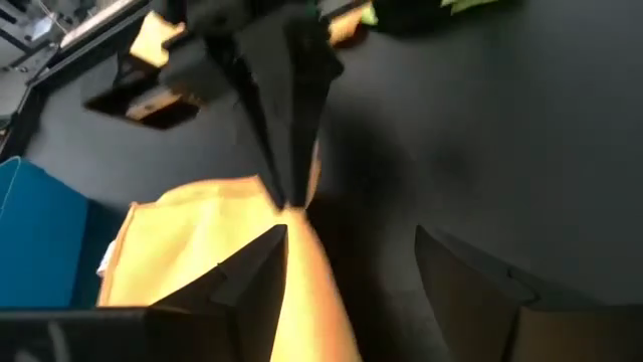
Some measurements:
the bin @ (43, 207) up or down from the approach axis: down
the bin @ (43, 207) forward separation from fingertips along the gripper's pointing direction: 0.16 m
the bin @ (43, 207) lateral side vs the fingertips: left
